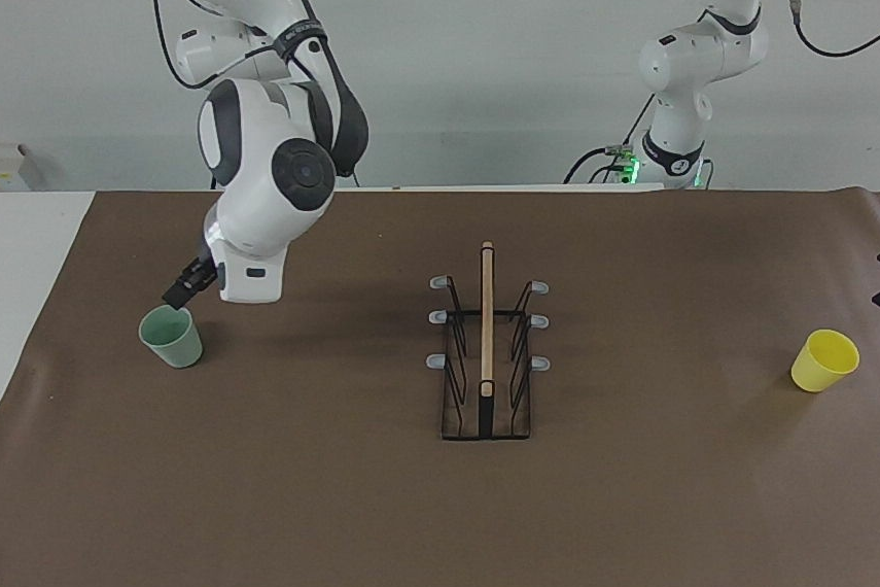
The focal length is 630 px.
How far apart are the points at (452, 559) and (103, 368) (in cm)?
62.9
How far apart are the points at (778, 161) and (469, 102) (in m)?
1.029
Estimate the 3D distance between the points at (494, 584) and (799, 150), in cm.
178.6
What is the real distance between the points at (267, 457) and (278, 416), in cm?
6.6
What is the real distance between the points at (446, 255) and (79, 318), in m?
0.622
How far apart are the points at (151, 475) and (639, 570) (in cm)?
69.2
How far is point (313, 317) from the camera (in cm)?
106.6
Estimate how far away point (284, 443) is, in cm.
93.0
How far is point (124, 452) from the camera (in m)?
0.920
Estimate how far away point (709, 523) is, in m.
0.876
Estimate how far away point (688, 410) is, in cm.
97.5
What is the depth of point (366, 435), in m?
0.944
